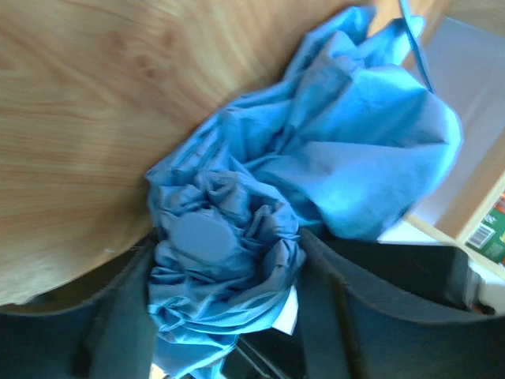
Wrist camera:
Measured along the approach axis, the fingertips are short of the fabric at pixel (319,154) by 29 mm.
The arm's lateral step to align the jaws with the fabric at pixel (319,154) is 40 mm right.
